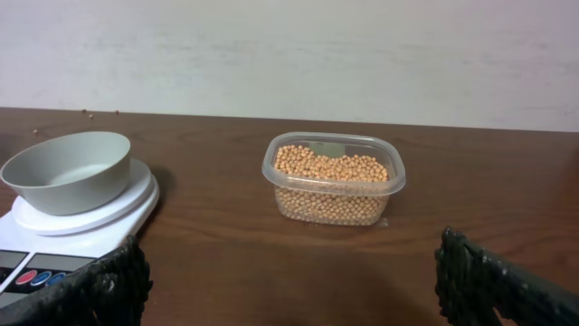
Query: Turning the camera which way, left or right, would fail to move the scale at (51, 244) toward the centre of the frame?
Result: right
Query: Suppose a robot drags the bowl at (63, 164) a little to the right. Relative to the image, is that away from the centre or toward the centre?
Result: toward the centre
